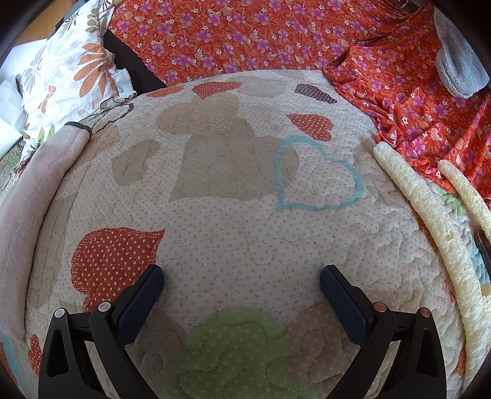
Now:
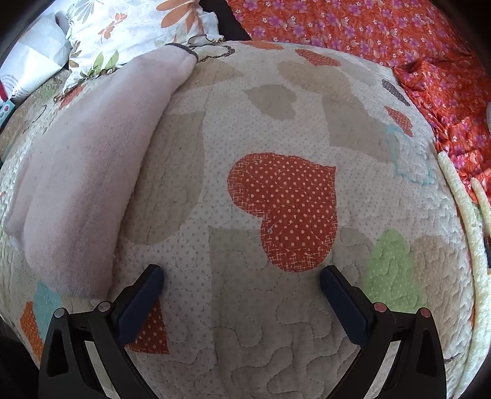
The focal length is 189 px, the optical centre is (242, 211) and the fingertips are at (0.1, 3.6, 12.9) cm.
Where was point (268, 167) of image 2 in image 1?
[98, 245]
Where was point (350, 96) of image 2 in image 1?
[231, 122]
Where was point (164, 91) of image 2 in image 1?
[46, 183]
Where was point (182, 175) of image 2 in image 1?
[52, 257]
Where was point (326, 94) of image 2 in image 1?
[197, 132]
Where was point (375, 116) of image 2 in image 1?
[265, 133]
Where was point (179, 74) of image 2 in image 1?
[66, 157]
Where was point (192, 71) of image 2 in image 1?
[83, 148]
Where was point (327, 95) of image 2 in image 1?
[197, 133]
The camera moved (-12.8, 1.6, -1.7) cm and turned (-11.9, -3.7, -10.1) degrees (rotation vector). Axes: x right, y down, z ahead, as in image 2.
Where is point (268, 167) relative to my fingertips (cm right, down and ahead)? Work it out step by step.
Match in image 1: (98, 245)
Lens distortion: too large to triangulate
Depth ≈ 14.2 cm
Right of the camera = (x − centre x) × depth ÷ focal length = (268 − 242) × 14.2 ÷ 189 = 2.0 cm
Down from the camera = (y − centre y) × depth ÷ focal length = (167 − 211) × 14.2 ÷ 189 = -3.3 cm
From the fingertips = (right, down, depth) − fingertips = (2.0, -3.3, 14.2) − (0.1, 3.6, 12.9) = (1.9, -6.9, 1.3) cm
Would the fingertips close on that exact spot? no
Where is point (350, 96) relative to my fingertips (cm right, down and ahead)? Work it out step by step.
Match in image 1: (231, 122)
Lens distortion: too large to triangulate
Depth ≈ 19.5 cm
Right of the camera ≈ 15.0 cm
Down from the camera ≈ -15.9 cm
From the fingertips = (right, down, depth) − fingertips = (15.0, -15.9, 19.5) − (0.1, 3.6, 12.9) = (14.9, -19.5, 6.6) cm
Would the fingertips close on that exact spot? no
